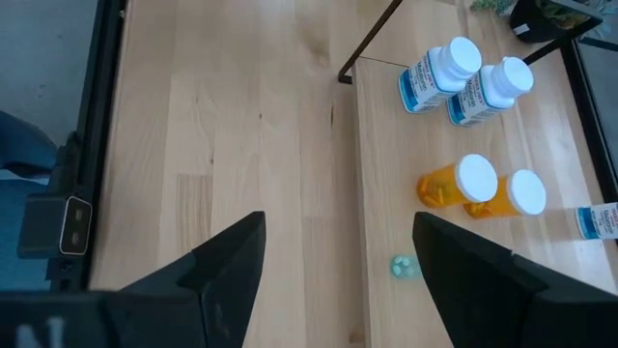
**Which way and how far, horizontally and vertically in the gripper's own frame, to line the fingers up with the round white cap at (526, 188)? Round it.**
20 cm to the right and 6 cm down

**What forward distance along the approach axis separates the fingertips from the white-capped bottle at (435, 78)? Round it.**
roughly 23 cm

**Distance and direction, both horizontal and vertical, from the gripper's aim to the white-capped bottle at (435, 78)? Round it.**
12 cm to the right and 3 cm up

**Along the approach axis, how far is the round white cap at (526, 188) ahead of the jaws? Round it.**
roughly 18 cm

